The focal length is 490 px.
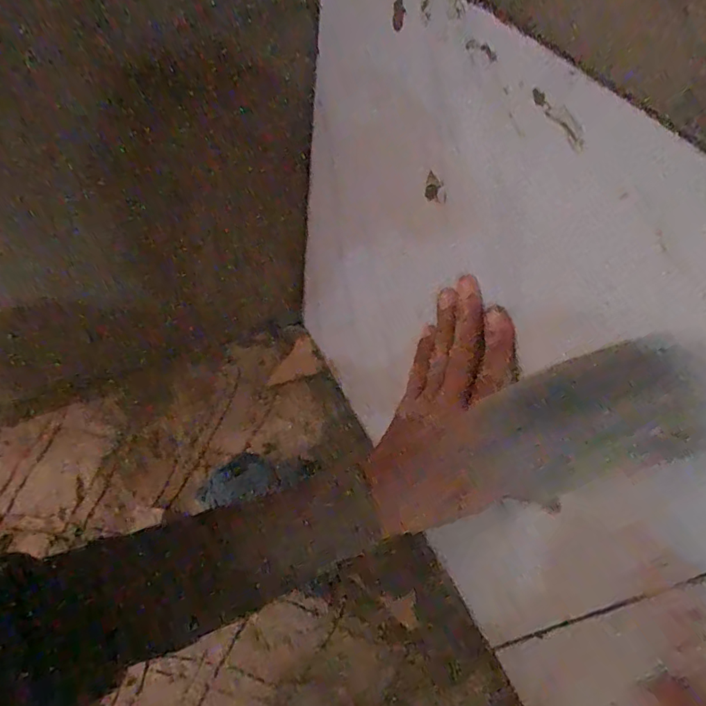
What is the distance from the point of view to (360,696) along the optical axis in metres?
0.49

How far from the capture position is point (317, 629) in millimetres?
523

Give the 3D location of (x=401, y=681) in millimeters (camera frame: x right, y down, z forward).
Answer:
(50, 337, 502)

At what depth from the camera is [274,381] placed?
70.8 centimetres

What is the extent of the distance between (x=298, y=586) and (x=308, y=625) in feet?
0.13

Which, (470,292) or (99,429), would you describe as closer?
(470,292)

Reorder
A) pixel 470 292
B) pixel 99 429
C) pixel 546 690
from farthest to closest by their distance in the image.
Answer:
pixel 99 429 > pixel 546 690 > pixel 470 292

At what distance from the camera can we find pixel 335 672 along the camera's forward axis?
0.50 metres

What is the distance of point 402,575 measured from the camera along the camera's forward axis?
55.3 centimetres

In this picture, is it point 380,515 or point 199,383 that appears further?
point 199,383

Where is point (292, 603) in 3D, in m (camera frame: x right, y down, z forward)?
(-0.066, 0.274, 0.533)

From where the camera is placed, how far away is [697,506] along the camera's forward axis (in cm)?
24.9

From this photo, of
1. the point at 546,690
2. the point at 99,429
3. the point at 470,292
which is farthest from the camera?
the point at 99,429

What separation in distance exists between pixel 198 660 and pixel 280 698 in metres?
0.09

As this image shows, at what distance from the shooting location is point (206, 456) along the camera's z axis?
645 millimetres

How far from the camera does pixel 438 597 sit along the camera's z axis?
1.787 feet

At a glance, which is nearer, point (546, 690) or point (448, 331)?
point (448, 331)

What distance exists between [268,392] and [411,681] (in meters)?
0.39

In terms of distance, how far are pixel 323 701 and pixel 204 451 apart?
31.9cm

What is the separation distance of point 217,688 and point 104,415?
0.36 meters

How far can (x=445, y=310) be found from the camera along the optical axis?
37.6cm

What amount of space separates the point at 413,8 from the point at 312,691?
1.976 ft

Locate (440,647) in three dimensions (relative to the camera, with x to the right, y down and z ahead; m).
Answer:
(0.093, 0.314, 0.520)
